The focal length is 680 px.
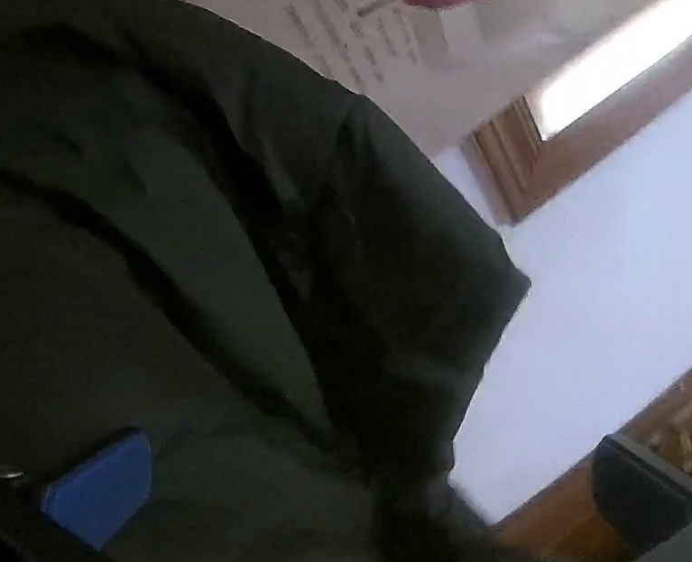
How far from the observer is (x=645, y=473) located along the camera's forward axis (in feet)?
0.364

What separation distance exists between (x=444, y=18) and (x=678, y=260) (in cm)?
60.1

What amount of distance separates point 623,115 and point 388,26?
345mm

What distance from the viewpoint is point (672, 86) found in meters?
0.737

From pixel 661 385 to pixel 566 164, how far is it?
581mm

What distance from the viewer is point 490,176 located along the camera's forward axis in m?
0.722

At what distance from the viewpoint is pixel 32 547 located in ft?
0.243

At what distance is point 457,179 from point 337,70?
207 millimetres

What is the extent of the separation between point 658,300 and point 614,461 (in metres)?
0.958

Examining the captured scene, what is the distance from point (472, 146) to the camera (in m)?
0.698

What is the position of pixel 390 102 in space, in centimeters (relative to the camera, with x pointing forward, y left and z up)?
(61.0, -4.0, 16.7)

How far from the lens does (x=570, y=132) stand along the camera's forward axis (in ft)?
2.374

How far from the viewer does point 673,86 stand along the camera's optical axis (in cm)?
73.9

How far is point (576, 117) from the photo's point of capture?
71.9cm

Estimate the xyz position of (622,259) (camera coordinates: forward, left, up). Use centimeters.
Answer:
(89.0, -39.0, 3.1)

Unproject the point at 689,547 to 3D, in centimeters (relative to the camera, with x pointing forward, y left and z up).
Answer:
(7.4, -4.5, -3.5)

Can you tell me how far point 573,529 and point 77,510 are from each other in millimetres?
1307

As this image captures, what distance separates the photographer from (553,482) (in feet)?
3.667
